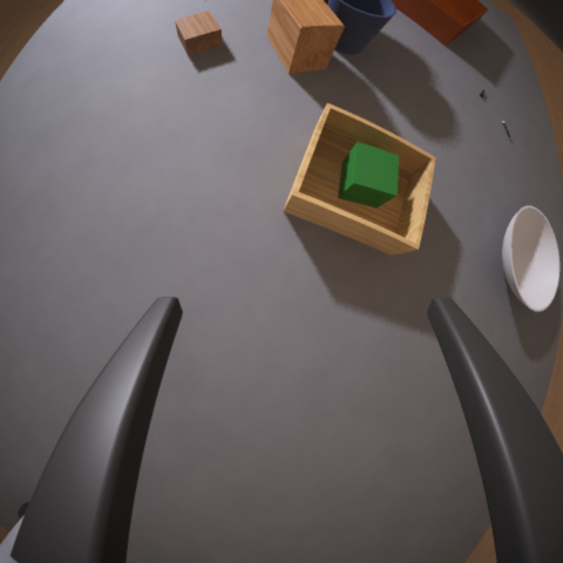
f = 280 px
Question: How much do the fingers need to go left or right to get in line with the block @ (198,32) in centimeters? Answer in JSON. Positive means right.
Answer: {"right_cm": -11.9}

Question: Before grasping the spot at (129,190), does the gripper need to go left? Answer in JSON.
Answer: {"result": true}

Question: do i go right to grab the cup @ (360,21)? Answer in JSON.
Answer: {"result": true}

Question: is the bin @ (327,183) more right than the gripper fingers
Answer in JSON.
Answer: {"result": true}

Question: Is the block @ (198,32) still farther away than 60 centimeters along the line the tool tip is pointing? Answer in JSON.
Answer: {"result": false}

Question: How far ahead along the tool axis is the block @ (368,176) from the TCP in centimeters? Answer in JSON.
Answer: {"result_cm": 18.8}

